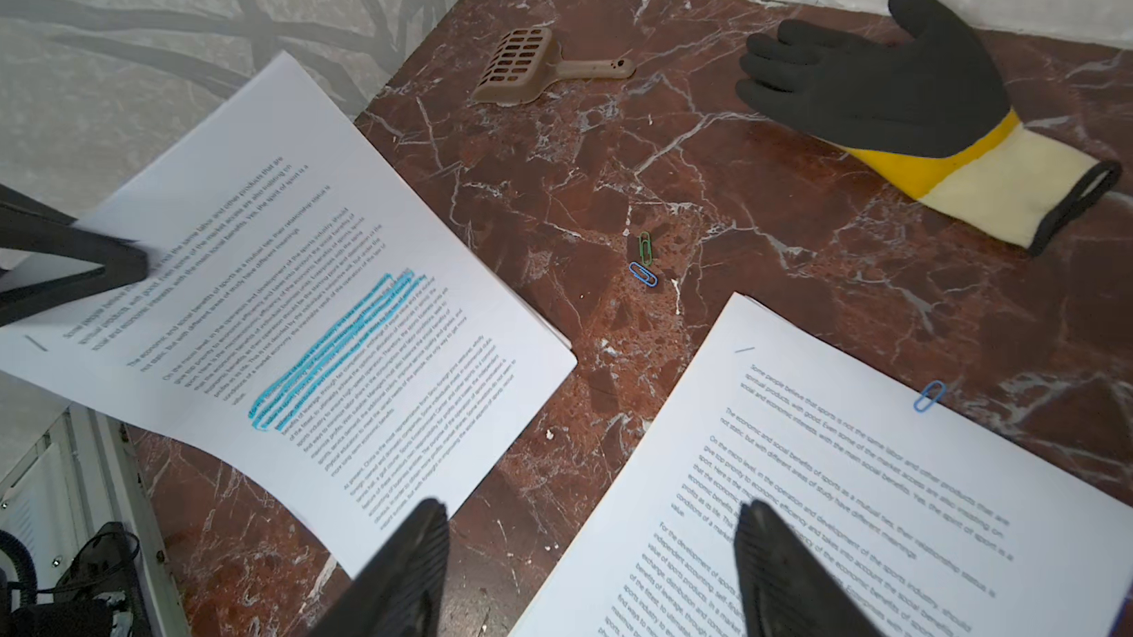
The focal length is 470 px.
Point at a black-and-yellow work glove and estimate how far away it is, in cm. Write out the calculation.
Location: (874, 80)
Edges: (891, 183), (974, 34)
Size in the image = sqrt((974 - 891)^2 + (183 - 34)^2) = 171 px
Physical size: about 11.0 cm
Depth = focal length * physical size / size in the image = 470 * 11.0 / 171 = 30.2 cm
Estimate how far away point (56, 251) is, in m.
0.216
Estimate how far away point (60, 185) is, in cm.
49.9
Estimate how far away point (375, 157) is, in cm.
27.9
